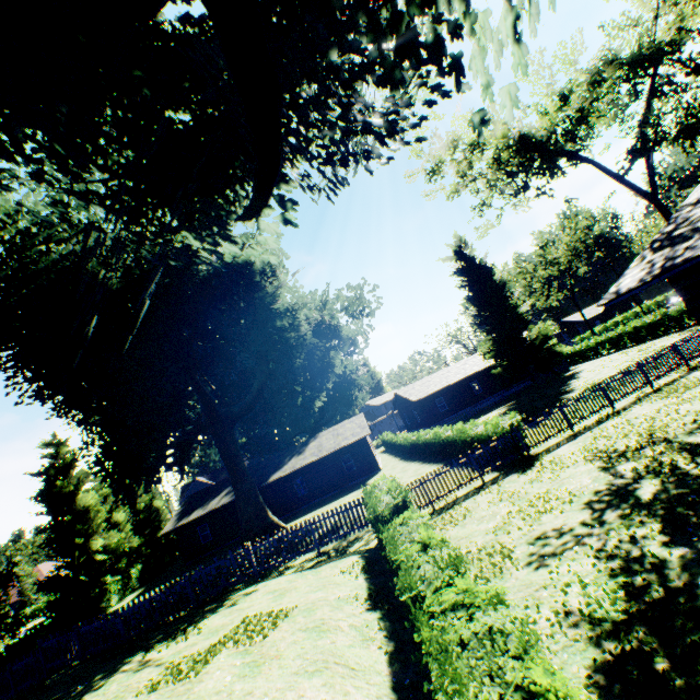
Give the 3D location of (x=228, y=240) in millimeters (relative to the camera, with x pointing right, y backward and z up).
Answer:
(-2149, -6168, 1937)

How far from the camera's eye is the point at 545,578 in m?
7.17

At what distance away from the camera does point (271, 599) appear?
10.1 meters

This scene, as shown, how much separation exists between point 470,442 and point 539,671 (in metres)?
18.3

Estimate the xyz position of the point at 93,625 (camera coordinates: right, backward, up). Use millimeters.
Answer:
(-9607, -13109, -10303)

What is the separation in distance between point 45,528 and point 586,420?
42.4 metres

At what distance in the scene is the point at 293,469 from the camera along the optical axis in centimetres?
3238

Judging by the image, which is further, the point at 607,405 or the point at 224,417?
the point at 224,417

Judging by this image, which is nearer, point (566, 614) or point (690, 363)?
point (566, 614)

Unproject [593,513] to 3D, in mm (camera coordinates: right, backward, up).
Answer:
(6035, -8680, -4055)

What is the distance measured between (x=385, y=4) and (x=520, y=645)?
6.88m

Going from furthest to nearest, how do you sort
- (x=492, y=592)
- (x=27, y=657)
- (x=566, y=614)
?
(x=27, y=657), (x=566, y=614), (x=492, y=592)

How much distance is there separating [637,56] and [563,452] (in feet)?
62.6

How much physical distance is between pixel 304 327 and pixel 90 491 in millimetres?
29546

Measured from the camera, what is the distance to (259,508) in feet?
89.5

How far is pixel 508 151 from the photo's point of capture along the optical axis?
71.8 feet

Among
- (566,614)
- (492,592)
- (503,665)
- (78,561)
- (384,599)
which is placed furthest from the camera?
(78,561)

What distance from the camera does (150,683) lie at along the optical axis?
7.03 metres

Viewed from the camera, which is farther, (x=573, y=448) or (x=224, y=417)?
(x=224, y=417)

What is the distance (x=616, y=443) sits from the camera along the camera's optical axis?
12.4m

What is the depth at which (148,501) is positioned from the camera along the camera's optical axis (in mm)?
44188

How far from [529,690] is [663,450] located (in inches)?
407

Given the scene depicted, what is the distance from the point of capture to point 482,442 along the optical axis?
18062mm
